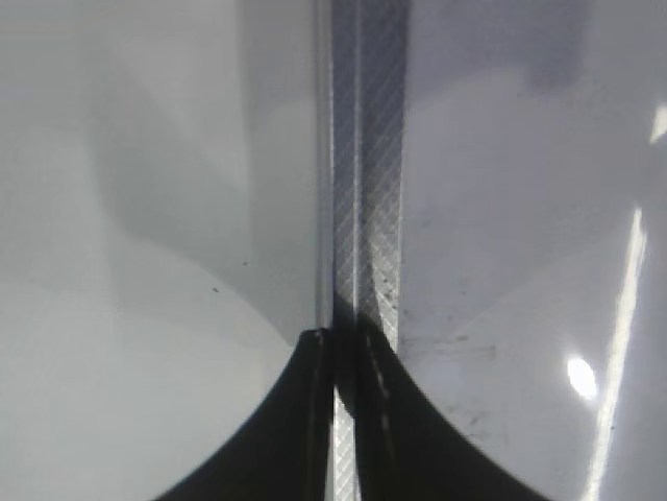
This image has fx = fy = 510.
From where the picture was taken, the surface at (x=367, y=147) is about 11.4 cm away.
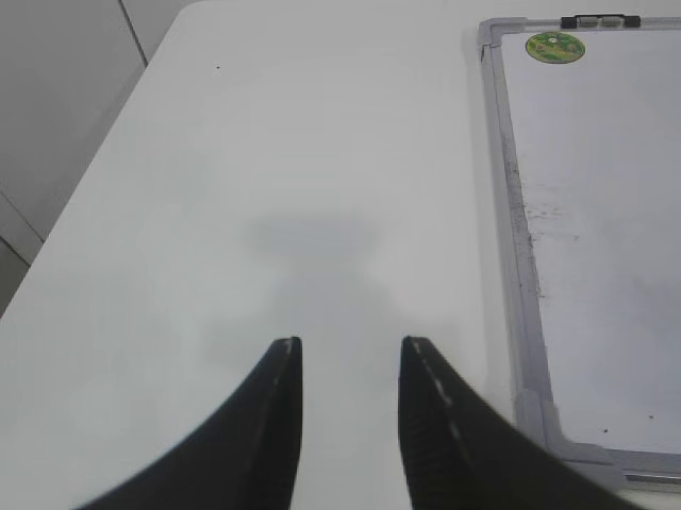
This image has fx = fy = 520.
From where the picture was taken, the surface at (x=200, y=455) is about 7.2 cm away.
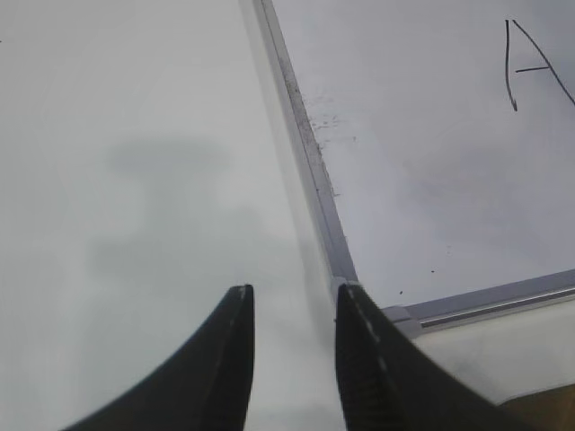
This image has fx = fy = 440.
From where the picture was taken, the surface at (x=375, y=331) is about 9.1 cm away.
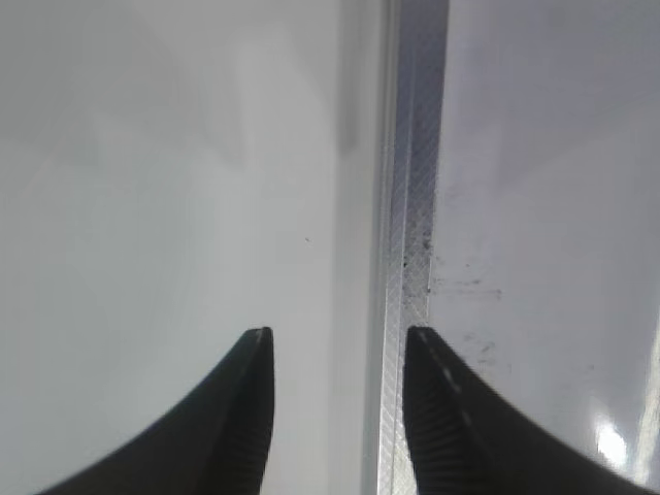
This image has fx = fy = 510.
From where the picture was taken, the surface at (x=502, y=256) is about 19.2 cm away.
